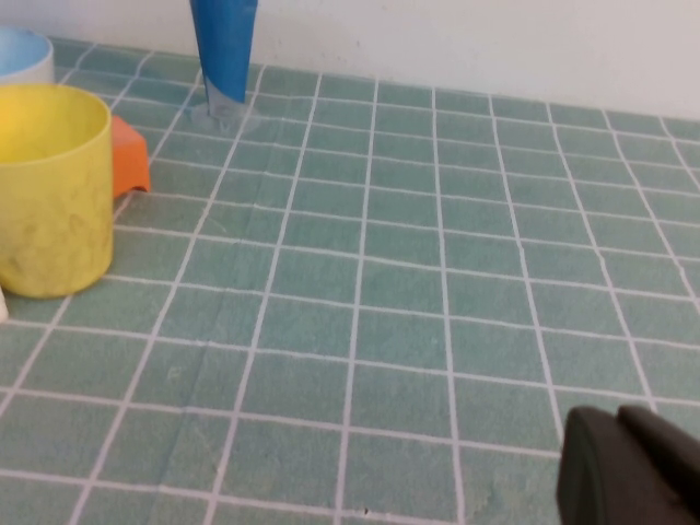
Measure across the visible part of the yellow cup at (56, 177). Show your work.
Physical size ≈ 10.6 cm
Opposite edges: (56, 85), (56, 295)
Size in pixels = 295 - 85 = 210 px
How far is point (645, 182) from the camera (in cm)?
48.9
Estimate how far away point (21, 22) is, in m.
0.559
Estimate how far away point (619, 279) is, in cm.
40.1
